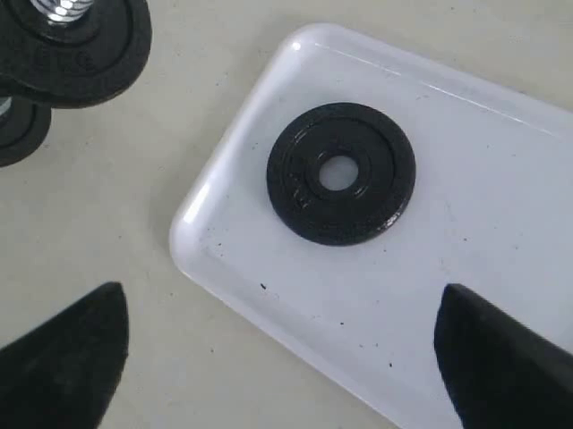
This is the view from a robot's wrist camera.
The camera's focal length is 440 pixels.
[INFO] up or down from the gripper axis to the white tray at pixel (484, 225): Down.
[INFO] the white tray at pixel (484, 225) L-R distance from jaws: 11.7 centimeters right.
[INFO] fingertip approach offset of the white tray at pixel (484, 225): 13.1 centimeters.
